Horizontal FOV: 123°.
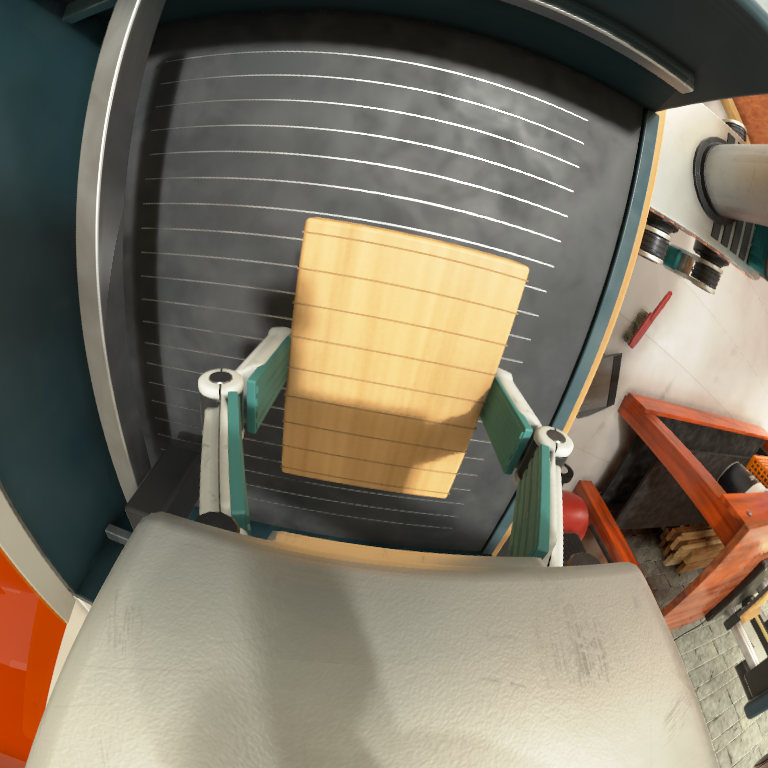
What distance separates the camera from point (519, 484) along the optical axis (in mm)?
131

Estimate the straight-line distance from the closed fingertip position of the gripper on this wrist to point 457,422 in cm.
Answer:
4.2

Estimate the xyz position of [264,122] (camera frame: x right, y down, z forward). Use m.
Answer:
(-0.082, -0.179, 0.190)

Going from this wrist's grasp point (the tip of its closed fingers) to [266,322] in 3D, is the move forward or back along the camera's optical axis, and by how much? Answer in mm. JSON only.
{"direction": "forward", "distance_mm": 87}

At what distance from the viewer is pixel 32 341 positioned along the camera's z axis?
0.555 feet

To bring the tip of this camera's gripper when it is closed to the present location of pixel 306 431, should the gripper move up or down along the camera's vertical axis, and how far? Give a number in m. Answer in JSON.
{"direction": "down", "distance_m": 0.027}

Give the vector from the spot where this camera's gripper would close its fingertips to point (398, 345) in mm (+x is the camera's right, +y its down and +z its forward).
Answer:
(4, -16, -10)

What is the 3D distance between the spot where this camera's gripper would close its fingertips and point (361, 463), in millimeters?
53

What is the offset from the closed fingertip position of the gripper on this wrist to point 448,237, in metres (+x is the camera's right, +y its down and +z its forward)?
(0.041, -0.099, 0.056)

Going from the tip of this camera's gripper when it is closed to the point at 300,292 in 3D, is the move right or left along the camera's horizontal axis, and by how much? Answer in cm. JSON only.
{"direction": "left", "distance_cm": 4.0}

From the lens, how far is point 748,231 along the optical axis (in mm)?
460

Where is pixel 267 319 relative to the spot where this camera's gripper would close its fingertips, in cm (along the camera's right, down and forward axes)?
(-9.1, -4.7, 8.6)

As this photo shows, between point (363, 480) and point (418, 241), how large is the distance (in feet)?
0.432

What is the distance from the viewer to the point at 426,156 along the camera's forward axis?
0.667ft

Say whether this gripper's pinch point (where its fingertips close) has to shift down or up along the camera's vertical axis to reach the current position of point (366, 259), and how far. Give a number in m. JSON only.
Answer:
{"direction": "up", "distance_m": 0.050}

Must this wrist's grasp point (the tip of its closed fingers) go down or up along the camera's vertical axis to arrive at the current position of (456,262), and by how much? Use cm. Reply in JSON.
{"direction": "up", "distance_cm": 5.0}

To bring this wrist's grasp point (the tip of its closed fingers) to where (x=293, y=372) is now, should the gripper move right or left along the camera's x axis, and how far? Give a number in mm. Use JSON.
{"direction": "left", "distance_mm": 47}

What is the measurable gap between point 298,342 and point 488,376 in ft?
0.301

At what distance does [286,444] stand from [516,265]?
0.147 meters

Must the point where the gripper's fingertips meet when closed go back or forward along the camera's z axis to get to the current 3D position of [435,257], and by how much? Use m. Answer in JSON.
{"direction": "back", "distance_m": 0.029}
